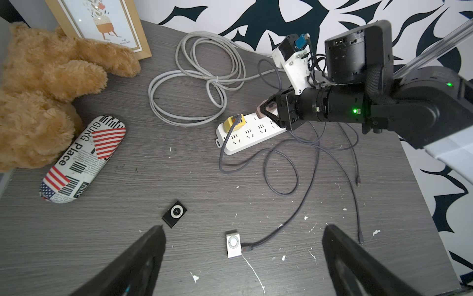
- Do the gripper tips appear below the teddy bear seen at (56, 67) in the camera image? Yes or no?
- Yes
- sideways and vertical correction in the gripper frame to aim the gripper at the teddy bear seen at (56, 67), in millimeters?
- Left 310 millimeters / up 69 millimeters
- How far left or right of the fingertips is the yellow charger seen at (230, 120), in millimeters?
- Left 22 millimeters
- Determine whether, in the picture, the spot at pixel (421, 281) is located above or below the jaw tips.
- Below
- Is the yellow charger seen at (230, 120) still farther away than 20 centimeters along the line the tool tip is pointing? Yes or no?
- Yes
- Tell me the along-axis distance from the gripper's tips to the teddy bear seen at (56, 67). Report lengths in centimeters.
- 24 centimeters
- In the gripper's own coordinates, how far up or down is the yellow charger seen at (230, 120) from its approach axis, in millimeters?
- Down 37 millimeters
